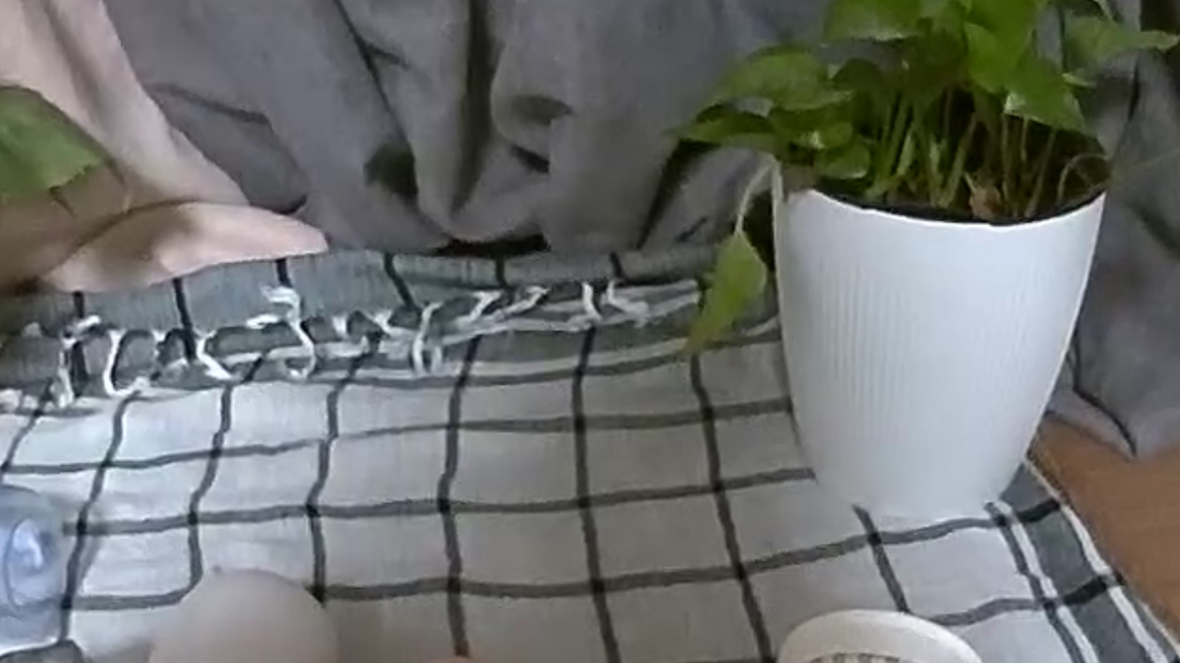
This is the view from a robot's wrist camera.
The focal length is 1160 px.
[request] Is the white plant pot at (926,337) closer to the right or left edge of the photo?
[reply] right
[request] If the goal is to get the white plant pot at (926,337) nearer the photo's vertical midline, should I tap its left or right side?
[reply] right
